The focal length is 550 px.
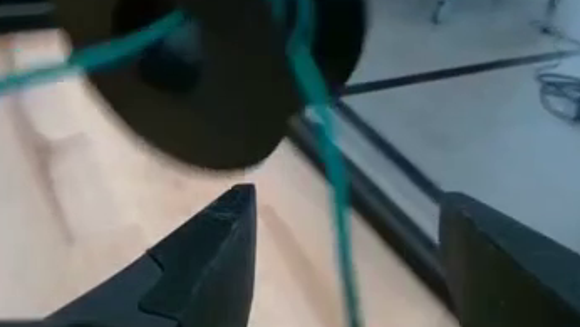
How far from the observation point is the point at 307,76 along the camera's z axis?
0.346 ft

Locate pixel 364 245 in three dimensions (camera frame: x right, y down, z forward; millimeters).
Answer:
(50, 54, 365)

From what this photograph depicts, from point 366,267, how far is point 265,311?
74 millimetres

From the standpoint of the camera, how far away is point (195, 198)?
37.6 cm

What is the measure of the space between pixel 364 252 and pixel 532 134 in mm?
1929

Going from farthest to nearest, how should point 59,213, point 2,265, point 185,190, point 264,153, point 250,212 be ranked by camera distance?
1. point 185,190
2. point 59,213
3. point 2,265
4. point 264,153
5. point 250,212

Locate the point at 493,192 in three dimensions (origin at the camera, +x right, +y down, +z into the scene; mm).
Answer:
(653, 90, 1731)

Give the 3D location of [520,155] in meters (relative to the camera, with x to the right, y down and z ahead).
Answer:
(0.834, -0.031, 1.941)

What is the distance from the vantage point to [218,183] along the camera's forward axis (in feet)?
1.29

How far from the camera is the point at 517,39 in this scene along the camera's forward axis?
113.70 inches

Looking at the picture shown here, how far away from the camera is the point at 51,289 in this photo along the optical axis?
30.3cm

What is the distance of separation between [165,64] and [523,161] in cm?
197.9

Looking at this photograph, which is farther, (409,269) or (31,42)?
(31,42)

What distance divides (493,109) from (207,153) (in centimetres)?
223.8

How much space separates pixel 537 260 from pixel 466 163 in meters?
1.86

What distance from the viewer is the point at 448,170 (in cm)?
180.1

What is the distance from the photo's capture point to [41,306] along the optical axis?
0.29 m

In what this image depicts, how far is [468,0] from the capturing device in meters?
3.29

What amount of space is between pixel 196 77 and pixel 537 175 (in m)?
1.94

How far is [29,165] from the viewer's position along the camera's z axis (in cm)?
37.8

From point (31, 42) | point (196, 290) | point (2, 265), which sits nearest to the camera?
point (196, 290)

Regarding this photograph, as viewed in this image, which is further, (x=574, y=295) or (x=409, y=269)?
(x=409, y=269)

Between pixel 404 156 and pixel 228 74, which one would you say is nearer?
pixel 228 74
